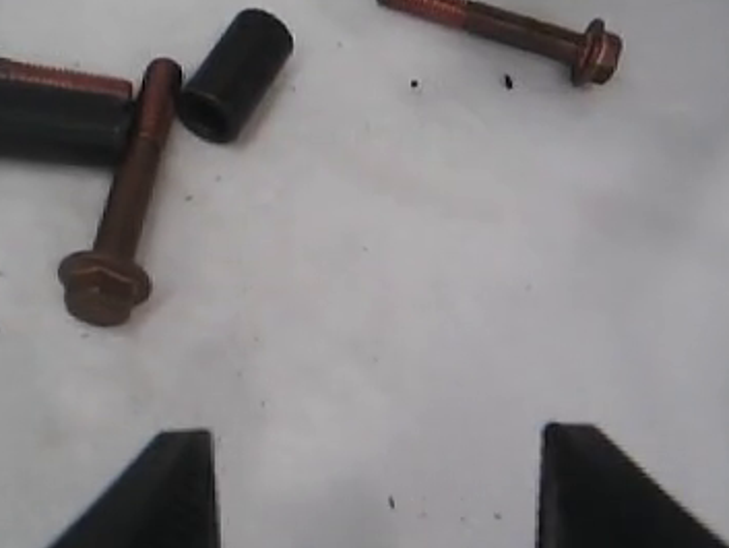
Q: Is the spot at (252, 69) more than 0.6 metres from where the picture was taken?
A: no
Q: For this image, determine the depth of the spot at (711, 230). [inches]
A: approx. 11.7 inches
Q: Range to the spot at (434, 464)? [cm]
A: approx. 24.0 centimetres
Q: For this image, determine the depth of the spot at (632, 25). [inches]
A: approx. 12.8 inches
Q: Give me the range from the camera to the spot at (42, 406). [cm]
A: approx. 22.0 centimetres
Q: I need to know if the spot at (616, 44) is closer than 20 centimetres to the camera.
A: no
